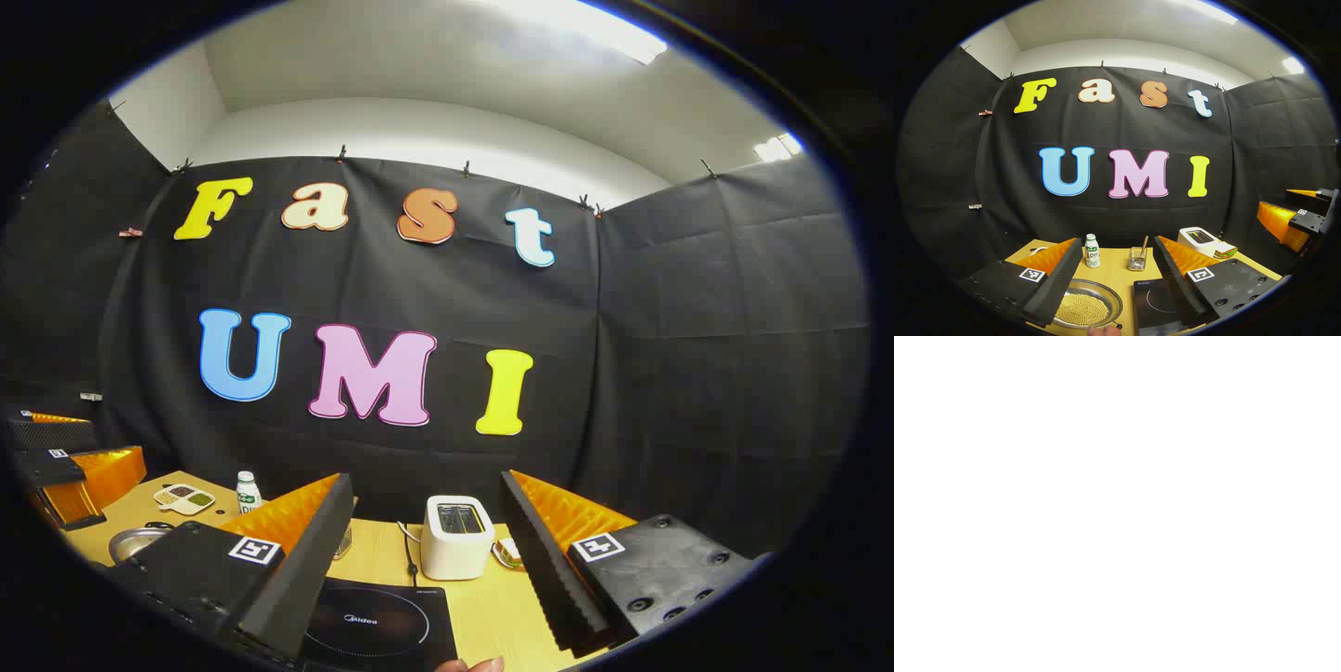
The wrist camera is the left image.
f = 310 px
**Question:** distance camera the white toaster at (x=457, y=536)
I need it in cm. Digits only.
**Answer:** 43.1

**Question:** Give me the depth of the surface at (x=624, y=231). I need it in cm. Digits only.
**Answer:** 101.7

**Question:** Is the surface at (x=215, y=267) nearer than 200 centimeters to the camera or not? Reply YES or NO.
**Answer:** YES

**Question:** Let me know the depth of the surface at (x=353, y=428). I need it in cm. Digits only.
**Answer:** 86.5

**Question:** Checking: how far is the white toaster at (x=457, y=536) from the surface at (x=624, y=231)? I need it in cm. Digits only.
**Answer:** 129.6

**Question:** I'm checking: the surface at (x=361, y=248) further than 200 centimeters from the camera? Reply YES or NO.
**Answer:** NO

